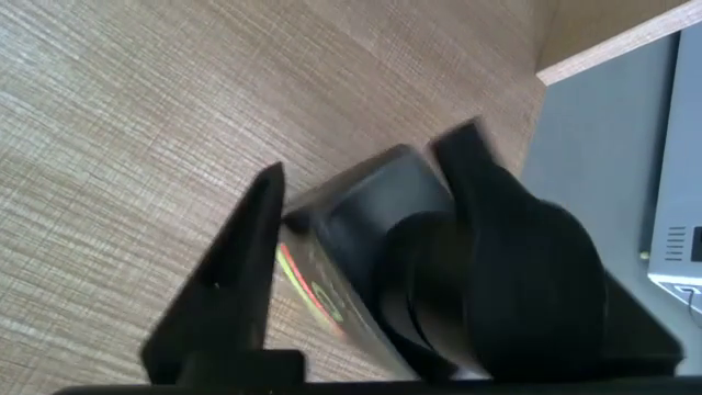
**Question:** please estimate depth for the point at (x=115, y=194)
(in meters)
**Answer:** 0.153

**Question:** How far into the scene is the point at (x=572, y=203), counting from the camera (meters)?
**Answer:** 1.447

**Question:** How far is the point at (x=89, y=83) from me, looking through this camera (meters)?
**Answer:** 0.153

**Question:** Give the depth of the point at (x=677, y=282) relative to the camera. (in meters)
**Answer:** 1.477

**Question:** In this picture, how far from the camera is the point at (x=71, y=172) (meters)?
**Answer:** 0.147

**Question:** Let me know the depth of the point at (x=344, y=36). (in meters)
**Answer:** 0.207

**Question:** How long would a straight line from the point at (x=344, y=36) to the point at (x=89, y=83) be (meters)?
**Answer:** 0.129

